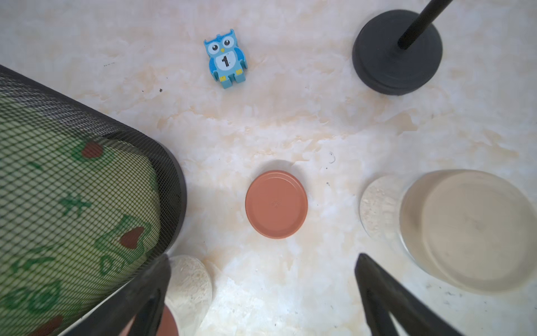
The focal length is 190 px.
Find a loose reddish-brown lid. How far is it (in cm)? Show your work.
Location: (276, 203)
Opposite edges: (245, 204), (307, 204)
Size in the image = 307 − 245 = 62 px
Physical size ≈ 8.0 cm
Distance = focal length × physical size ÷ size in the image = 190 × 8.0 ÷ 62 = 24.5 cm
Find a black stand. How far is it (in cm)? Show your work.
Location: (397, 52)
Opposite edges: (357, 36), (442, 51)
Size in the image = √((442 − 357)² + (51 − 36)²) = 86 px
Physical size ≈ 11.2 cm
Distance = focal length × physical size ÷ size in the image = 190 × 11.2 ÷ 86 = 24.7 cm
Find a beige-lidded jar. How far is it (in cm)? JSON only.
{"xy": [470, 230], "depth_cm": 13.2}
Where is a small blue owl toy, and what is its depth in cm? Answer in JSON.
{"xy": [228, 59], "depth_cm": 26.6}
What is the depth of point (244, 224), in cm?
25.7
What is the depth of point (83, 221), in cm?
13.0
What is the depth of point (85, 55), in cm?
31.0
